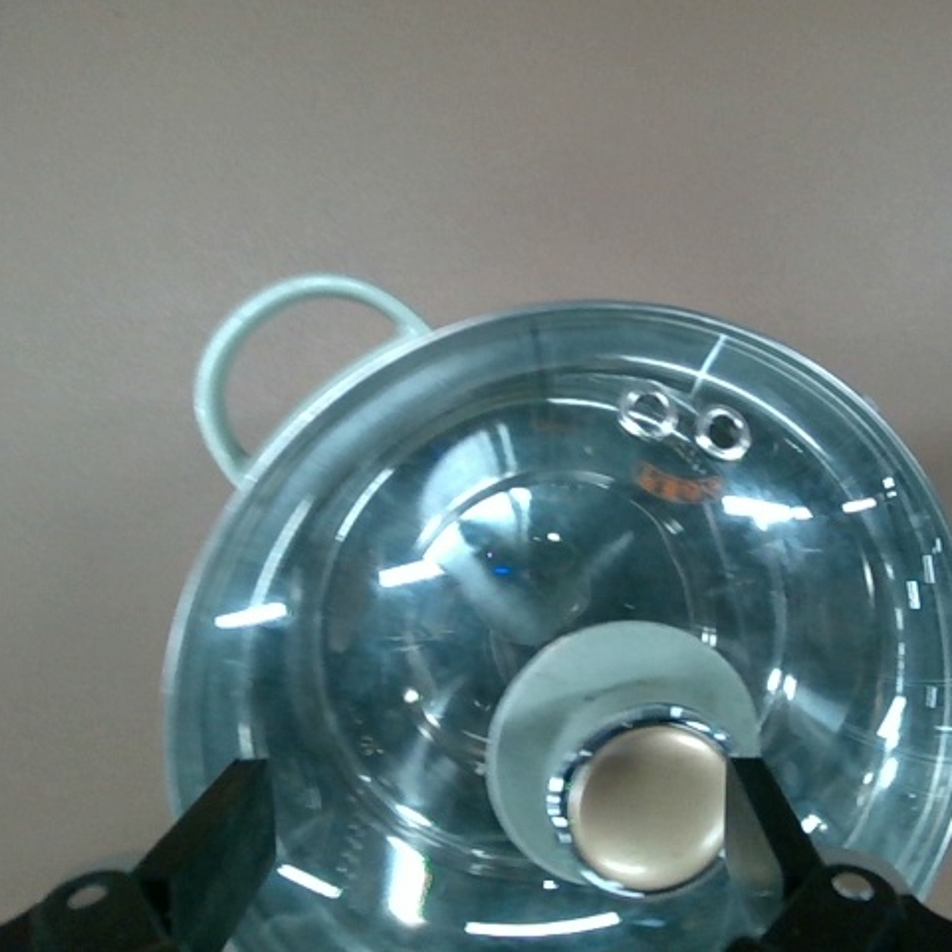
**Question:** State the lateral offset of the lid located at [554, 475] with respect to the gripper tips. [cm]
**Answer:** 1.2 centimeters right

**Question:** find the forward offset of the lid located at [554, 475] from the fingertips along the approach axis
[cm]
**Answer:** about 5.9 centimeters

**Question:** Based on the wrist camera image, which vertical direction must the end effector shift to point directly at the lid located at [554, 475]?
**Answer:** up

